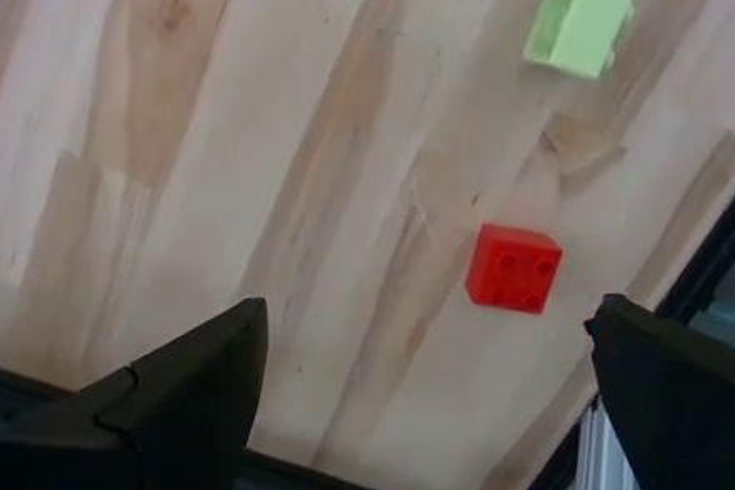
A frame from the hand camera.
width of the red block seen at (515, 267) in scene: 3.6 centimetres
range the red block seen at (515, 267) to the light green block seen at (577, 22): 9.7 centimetres
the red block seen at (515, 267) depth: 22.4 centimetres
